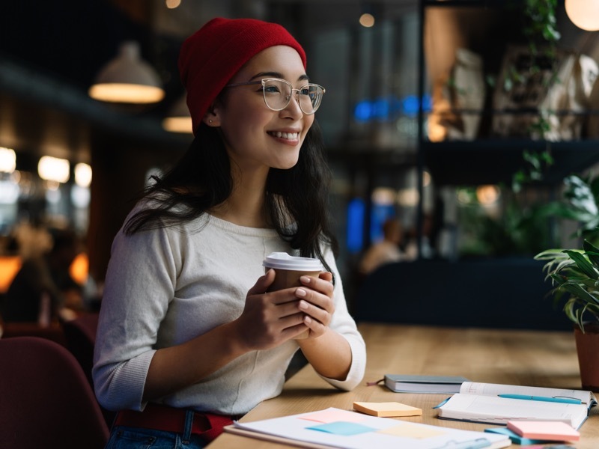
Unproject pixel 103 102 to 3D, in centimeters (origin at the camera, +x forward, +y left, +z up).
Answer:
(601, 163, 102)

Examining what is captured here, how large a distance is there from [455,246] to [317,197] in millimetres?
4209

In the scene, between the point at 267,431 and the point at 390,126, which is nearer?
the point at 267,431

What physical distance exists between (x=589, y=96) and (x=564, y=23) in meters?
0.31

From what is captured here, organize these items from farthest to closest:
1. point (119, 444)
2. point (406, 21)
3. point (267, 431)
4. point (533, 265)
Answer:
point (406, 21) → point (533, 265) → point (119, 444) → point (267, 431)

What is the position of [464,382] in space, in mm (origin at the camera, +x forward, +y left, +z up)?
(1732, -397, -379)

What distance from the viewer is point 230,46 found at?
1596mm

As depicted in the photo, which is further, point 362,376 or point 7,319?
point 7,319

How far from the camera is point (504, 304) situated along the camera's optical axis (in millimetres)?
3016

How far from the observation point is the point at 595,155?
9.99ft

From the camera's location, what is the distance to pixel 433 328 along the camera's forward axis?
3.04 m

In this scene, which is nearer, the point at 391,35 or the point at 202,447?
the point at 202,447

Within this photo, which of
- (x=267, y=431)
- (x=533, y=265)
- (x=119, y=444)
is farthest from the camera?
(x=533, y=265)

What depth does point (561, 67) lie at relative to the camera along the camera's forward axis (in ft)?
9.42

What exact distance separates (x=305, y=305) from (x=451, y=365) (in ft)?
3.23

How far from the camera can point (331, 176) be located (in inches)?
76.3

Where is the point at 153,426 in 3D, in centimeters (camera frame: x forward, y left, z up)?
(152, 31, -43)

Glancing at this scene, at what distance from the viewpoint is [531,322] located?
2.98 metres

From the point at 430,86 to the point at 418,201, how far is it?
1.40 m

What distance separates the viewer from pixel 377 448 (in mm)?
1135

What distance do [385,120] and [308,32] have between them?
2.78m

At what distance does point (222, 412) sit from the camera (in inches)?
61.5

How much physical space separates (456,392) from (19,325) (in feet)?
10.1
